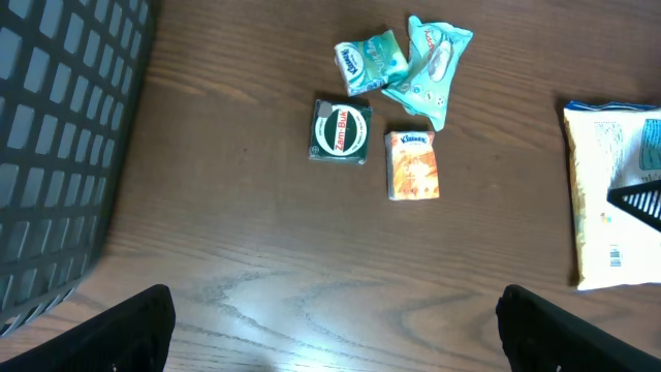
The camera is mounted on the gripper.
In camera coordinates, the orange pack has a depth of 14.0 in.
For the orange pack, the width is 2.0 in.
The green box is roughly 2.4 in across.
